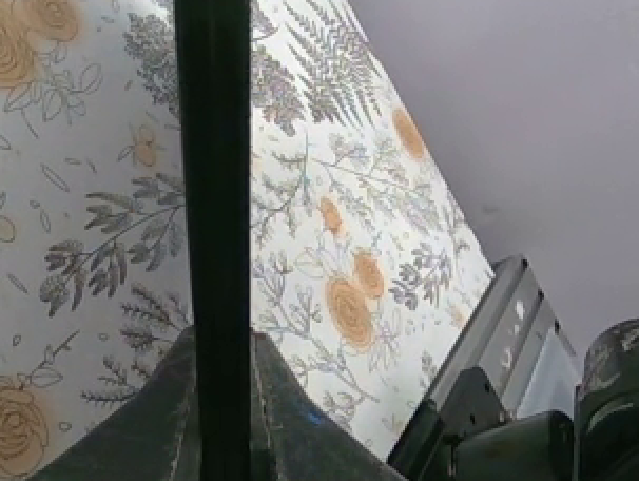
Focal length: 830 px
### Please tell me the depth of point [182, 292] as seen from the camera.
316 mm

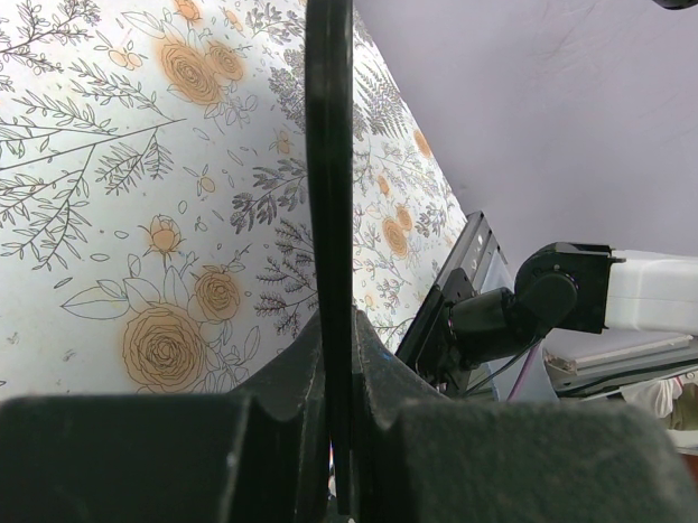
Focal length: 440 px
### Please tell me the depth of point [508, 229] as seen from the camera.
663 mm

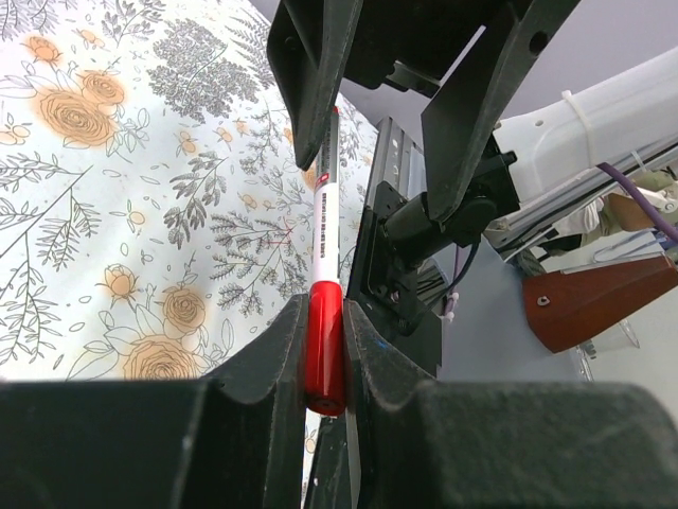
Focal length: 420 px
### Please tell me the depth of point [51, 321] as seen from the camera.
194 mm

